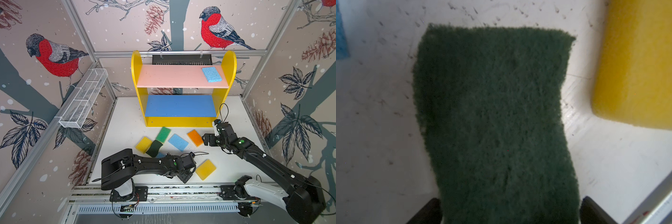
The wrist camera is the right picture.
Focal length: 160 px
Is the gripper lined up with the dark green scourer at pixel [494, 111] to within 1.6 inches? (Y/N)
N

